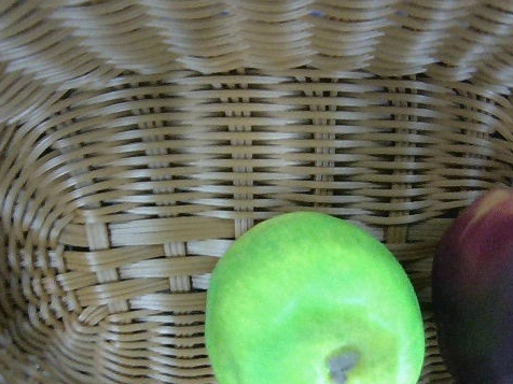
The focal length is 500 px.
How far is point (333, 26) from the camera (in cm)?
16.9
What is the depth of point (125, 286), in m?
0.218
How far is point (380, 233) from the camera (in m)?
0.218
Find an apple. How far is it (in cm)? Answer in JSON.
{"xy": [315, 330], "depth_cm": 15.3}
